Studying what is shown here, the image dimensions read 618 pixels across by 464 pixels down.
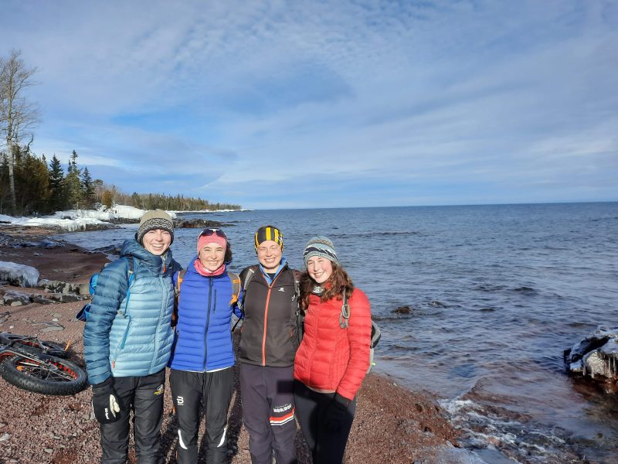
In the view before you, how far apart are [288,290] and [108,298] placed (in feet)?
5.08

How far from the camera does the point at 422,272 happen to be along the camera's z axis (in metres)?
20.3

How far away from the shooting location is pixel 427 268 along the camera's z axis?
2158cm

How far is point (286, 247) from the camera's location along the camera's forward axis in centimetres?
3244

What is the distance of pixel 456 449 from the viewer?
4.80 m

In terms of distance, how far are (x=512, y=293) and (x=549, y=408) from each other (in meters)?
9.79

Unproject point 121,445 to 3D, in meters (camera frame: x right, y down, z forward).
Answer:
(-1.64, 1.87, 3.13)

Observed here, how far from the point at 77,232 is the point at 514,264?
154 feet

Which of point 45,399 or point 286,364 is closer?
point 286,364

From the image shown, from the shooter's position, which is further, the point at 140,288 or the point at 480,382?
the point at 480,382

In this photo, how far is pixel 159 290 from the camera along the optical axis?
324cm

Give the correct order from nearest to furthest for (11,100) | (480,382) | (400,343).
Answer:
(480,382) < (400,343) < (11,100)

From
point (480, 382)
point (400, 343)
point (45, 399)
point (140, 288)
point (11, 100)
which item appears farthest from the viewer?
point (11, 100)

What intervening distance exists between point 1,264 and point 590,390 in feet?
55.1

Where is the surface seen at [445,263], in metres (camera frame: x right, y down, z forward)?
(9.08, 2.08, 23.77)

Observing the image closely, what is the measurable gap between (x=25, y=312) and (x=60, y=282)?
3689mm

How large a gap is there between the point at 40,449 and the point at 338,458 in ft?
10.3

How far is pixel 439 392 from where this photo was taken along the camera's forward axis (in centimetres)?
677

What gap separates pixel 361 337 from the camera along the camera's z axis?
3162 mm

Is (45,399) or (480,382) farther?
(480,382)

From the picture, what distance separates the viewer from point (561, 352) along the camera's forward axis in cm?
883

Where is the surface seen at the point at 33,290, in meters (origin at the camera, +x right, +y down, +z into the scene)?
(-8.76, 1.85, 11.34)

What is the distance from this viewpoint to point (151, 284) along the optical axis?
3.21 meters
